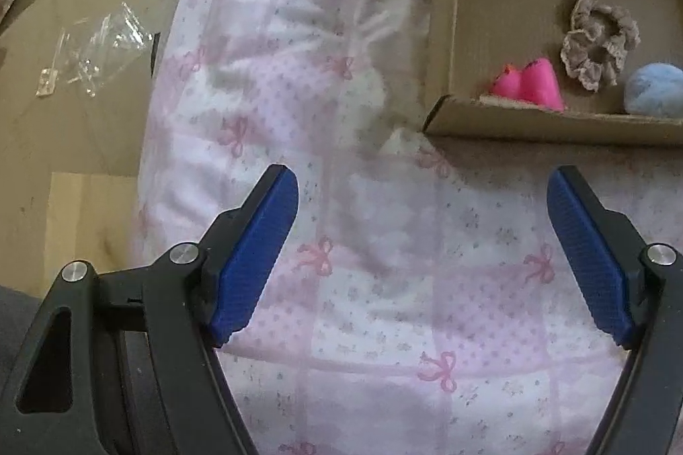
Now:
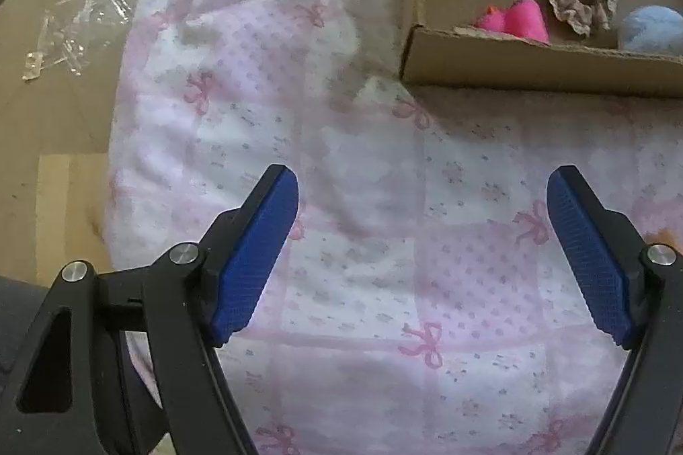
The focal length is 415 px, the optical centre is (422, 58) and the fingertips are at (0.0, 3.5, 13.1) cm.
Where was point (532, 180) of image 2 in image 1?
[541, 226]
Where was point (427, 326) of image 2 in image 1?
[443, 355]
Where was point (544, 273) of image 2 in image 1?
[549, 309]
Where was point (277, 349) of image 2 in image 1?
[305, 374]
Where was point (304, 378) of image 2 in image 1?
[329, 400]
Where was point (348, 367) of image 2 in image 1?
[370, 391]
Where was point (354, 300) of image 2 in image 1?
[377, 330]
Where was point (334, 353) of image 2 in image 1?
[358, 378]
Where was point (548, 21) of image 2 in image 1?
[561, 79]
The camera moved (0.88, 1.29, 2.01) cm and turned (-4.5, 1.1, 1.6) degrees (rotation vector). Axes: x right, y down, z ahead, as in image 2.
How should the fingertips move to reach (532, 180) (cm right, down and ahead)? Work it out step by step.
Same point in image 1: (541, 226)
Lens distortion: too large to triangulate
Estimated depth ≈ 21.0 cm
Right of the camera ≈ 5.9 cm
Down from the camera ≈ 6.5 cm
From the fingertips = (right, down, depth) − fingertips = (5.9, 6.5, 21.0) − (0.0, 3.5, 13.1) = (5.9, 3.0, 7.9) cm
Between the fingers? no
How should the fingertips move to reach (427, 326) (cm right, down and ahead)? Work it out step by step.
Same point in image 1: (443, 355)
Lens distortion: too large to triangulate
Estimated depth ≈ 16.5 cm
Right of the camera ≈ 0.2 cm
Down from the camera ≈ 12.5 cm
From the fingertips = (right, down, depth) − fingertips = (0.2, 12.5, 16.5) − (0.0, 3.5, 13.1) = (0.2, 9.0, 3.4) cm
Between the fingers? no
